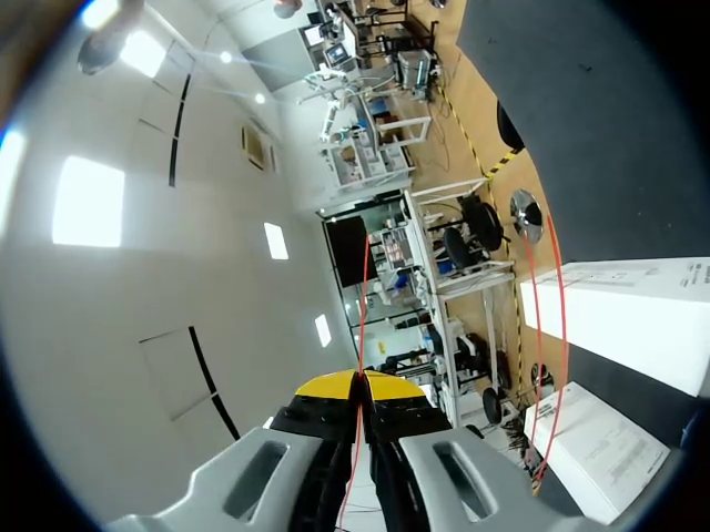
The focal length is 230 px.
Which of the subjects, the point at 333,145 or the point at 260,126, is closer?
the point at 260,126

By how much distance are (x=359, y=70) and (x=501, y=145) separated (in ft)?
5.848

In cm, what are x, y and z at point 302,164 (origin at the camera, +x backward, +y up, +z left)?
(-456.7, 229.2, 126.0)

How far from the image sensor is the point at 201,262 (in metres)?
1.825

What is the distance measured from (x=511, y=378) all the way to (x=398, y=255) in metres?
1.800

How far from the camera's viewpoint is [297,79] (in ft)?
13.466

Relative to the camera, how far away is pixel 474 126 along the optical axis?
150.4cm

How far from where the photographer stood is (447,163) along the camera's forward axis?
7.827 ft

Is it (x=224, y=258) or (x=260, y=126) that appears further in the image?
(x=260, y=126)

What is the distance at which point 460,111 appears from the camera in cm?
158.3

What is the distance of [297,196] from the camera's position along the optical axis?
4.708 meters

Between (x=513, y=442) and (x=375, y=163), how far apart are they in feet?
15.861

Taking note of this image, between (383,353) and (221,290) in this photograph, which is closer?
(221,290)

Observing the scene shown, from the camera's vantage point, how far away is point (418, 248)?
1799mm

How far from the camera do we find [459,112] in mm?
1610

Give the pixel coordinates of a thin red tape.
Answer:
[363, 304]

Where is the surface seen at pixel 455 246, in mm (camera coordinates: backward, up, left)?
(-1506, 167, -646)

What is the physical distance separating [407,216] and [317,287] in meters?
3.669
